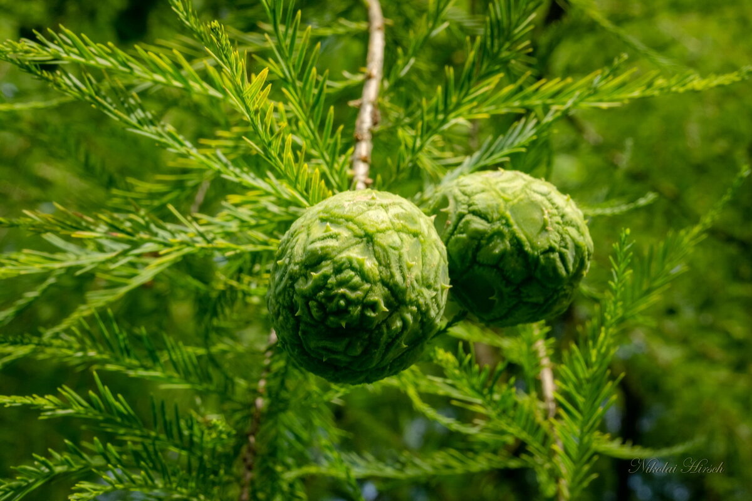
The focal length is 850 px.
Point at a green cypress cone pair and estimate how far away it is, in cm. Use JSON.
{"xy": [407, 270], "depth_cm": 12.6}
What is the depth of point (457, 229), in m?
0.144
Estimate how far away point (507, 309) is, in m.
0.146
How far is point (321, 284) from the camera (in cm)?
12.4
